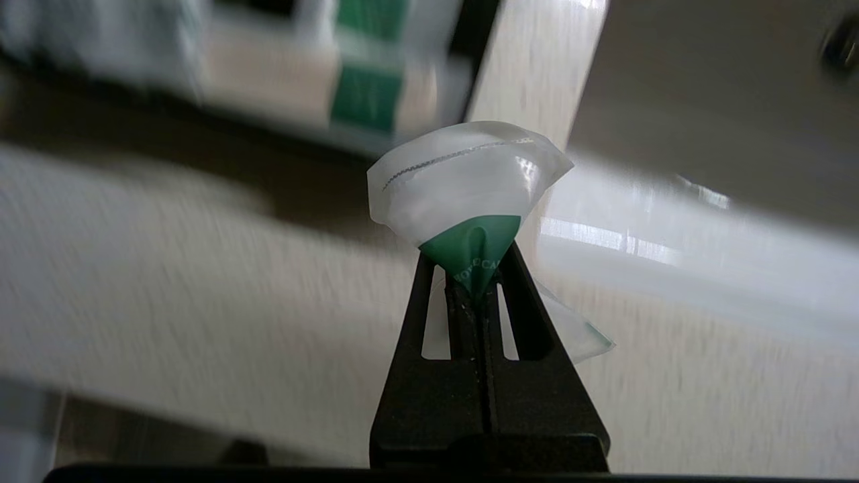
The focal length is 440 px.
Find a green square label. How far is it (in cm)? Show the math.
Location: (368, 88)
Edges: (336, 91), (396, 103)
Span in pixels = sqrt((396 - 336)^2 + (103 - 91)^2) = 61 px
Actual span: about 2.5 cm
Depth = focal length * actual span / span in pixels = 440 * 2.5 / 61 = 18.0 cm
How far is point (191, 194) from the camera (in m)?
0.212
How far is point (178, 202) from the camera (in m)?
0.213
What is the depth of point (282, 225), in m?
0.215
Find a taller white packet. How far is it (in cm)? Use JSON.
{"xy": [458, 185], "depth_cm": 11.1}
